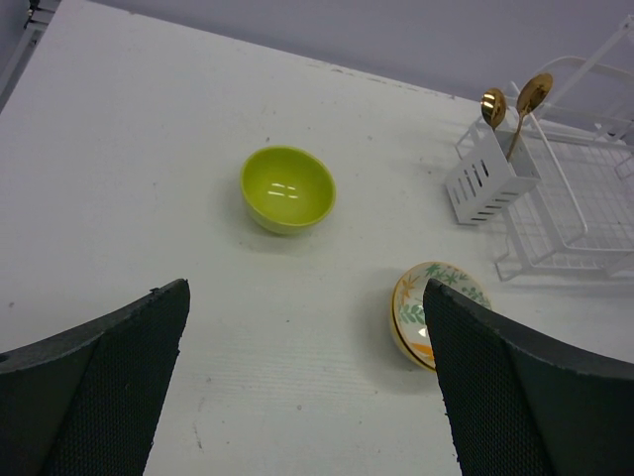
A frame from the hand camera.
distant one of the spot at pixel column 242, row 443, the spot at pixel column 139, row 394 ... The spot at pixel column 242, row 443
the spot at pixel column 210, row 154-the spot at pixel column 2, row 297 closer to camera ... The spot at pixel column 2, row 297
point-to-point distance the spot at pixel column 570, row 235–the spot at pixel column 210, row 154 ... 58 cm
